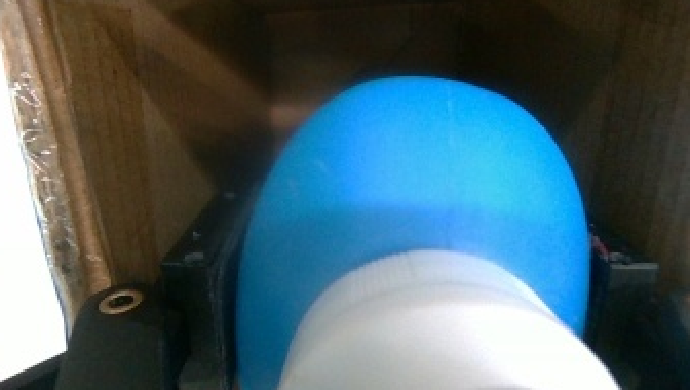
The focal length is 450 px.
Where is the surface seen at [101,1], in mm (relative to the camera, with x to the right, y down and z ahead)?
(-34, -27, 60)

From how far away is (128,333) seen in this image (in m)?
0.06

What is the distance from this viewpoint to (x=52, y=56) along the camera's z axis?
6.1 centimetres

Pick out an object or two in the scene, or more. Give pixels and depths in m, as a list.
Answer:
- blue bottle (419, 216): 0.068 m

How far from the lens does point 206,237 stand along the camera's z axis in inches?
3.05

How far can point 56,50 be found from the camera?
0.06 metres

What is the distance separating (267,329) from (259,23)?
15.0 centimetres

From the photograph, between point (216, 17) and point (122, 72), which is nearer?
point (122, 72)

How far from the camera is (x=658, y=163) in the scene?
0.06 meters

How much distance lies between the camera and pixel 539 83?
0.10 m

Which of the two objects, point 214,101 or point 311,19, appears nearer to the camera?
point 214,101

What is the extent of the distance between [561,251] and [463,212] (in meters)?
0.02

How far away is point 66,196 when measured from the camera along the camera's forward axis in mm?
61

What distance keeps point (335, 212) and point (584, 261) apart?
42 mm

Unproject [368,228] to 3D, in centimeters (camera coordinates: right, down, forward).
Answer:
(0.4, 0.5, 6.8)

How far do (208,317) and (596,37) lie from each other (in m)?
0.08

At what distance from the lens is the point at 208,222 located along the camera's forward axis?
0.08 m

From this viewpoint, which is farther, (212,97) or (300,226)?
(212,97)
